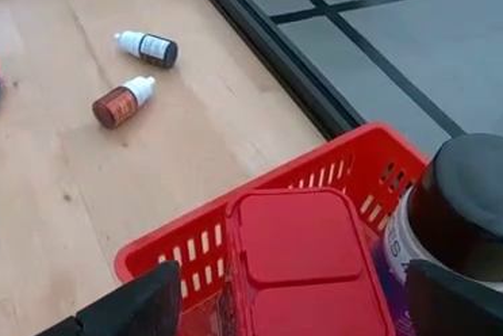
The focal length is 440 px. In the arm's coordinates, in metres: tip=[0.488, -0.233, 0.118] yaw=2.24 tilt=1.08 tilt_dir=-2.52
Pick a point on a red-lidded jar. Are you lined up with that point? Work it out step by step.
Red-lidded jar: pixel (308, 275)
Where the gripper would land if lowered vertically: (278, 325)
Gap right in the image ≈ 0.011 m
Gap up in the image ≈ 0.017 m
Image right, in the arm's axes = (cos(yaw), sin(yaw)) = (cos(2.24), sin(2.24)) = (-0.620, 0.784)
Image up, in the arm's axes = (-sin(yaw), cos(yaw)) = (-0.784, -0.620)
Move = gap right × image right + gap up × image up = 0.011 × (-0.620, 0.784) + 0.017 × (-0.784, -0.620) = (-0.020, -0.002) m
New position = tip + move = (0.488, -0.233) + (-0.020, -0.002) = (0.468, -0.235) m
Length of the move = √((-0.020)² + (-0.002)²) = 0.02010 m
Lined up (within 0.02 m)? 0.02010 ≥ 0.02, so no
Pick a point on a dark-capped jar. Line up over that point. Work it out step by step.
Dark-capped jar: pixel (486, 214)
Where the gripper would land if lowered vertically: (278, 325)
Gap right in the image ≈ 0.057 m
Gap up in the image ≈ 0.022 m
Image right, in the arm's axes = (cos(yaw), sin(yaw)) = (cos(2.24), sin(2.24)) = (-0.620, 0.784)
Image up, in the arm's axes = (-sin(yaw), cos(yaw)) = (-0.784, -0.620)
Move = gap right × image right + gap up × image up = 0.057 × (-0.620, 0.784) + 0.022 × (-0.784, -0.620) = (-0.053, 0.031) m
New position = tip + move = (0.488, -0.233) + (-0.053, 0.031) = (0.435, -0.202) m
Length of the move = √((-0.053)² + 0.031²) = 0.061 m
Lined up before the move (within 0.02 m)? 0.061 ≥ 0.02, so no
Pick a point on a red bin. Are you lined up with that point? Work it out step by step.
Red bin: pixel (357, 179)
Where the gripper would land if lowered vertically: (278, 325)
Gap right in the image ≈ 0.054 m
Gap up in the image ≈ 0.109 m
Image right, in the arm's axes = (cos(yaw), sin(yaw)) = (cos(2.24), sin(2.24)) = (-0.620, 0.784)
Image up, in the arm's axes = (-sin(yaw), cos(yaw)) = (-0.784, -0.620)
Move = gap right × image right + gap up × image up = 0.054 × (-0.620, 0.784) + 0.109 × (-0.784, -0.620) = (-0.119, -0.025) m
New position = tip + move = (0.488, -0.233) + (-0.119, -0.025) = (0.369, -0.258) m
Length of the move = √((-0.119)² + (-0.025)²) = 0.122 m
Lined up (within 0.02 m)? 0.122 ≥ 0.02, so no
